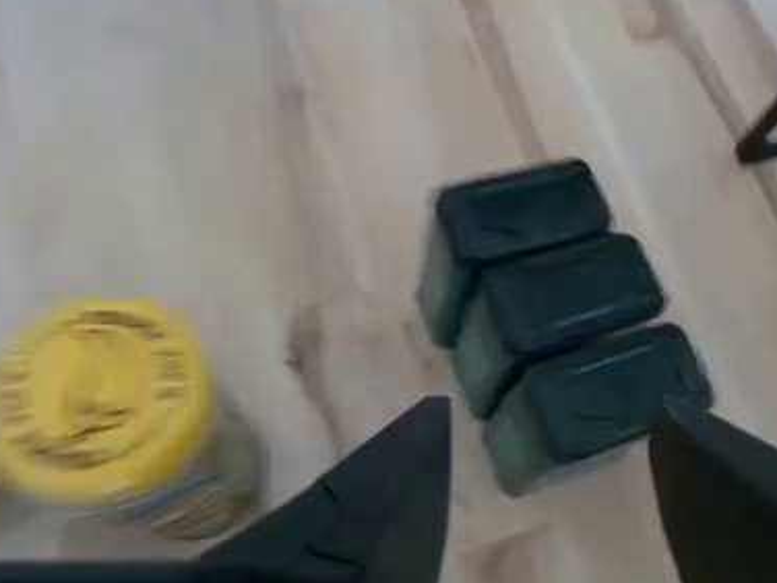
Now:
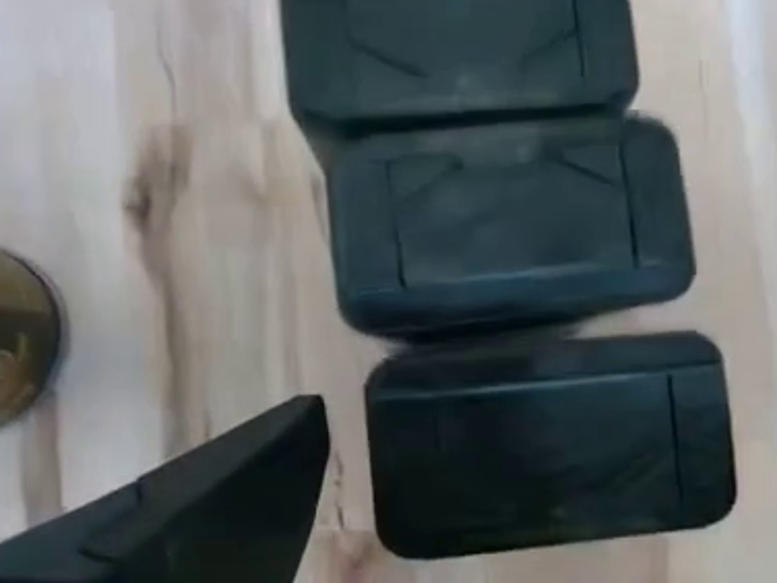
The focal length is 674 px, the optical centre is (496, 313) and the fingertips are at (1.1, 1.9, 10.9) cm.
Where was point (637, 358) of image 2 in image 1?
[647, 339]
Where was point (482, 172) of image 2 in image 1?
[555, 271]
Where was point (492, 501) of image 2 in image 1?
[602, 421]
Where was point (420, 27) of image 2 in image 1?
[507, 212]
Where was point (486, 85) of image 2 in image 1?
[544, 232]
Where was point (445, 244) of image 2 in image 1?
[550, 307]
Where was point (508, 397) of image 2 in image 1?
[593, 370]
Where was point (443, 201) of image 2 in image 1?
[543, 288]
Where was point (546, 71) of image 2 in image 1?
[569, 220]
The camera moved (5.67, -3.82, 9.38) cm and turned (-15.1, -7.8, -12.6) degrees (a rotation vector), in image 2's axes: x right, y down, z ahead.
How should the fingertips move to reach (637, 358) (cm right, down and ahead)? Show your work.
Match in image 1: (647, 339)
Lens distortion: small
Without the rotation = (647, 339) rotated by (15.1, 7.8, 12.6) degrees = (761, 203)
Shift in y = 203 - 358 = -155 px
Pixels from centre = 203 - 313 = -110 px
Depth = (focal length * move down - pixels from centre * move ahead) / shift = (674 * (-3.82) - (-110) * 9.38) / (-155) = (-2574.68 - (-1031.8)) / (-155) = -1542.88 / (-155) = 10.0 cm
Right of the camera = (x - centre x) * depth / focal length = (637 - 496) * 10.0 / 674 = 2.1 cm
Down from the camera = (y - centre y) * depth / focal length = (358 - 313) * 10.0 / 674 = 0.7 cm
Offset = (right, down, depth) - fingertips = (2.1, 0.7, 10.0) - (1.1, 1.9, 10.9) = (1.0, -1.2, -0.9) cm
Between the fingers? maybe
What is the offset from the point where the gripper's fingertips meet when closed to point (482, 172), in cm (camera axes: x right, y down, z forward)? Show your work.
Match in image 1: (555, 271)
Lens distortion: small
Without the rotation = (555, 271) rotated by (15.1, 7.8, 12.6) degrees = (683, 109)
Shift in x = 683 - 482 = 201 px
Pixels from centre = 683 - 496 = 187 px
Depth = (focal length * move right - pixels from centre * move ahead) / shift = (674 * 5.67 - 187 * 9.38) / 201 = (3821.58 - 1754.06) / 201 = 2067.52 / 201 = 10.3 cm
Right of the camera = (x - centre x) * depth / focal length = (482 - 496) * 10.3 / 674 = -0.2 cm
Down from the camera = (y - centre y) * depth / focal length = (172 - 313) * 10.3 / 674 = -2.2 cm
Offset = (right, down, depth) - fingertips = (-0.2, -2.2, 10.3) - (1.1, 1.9, 10.9) = (-1.3, -4.1, -0.6) cm
Between the fingers? no
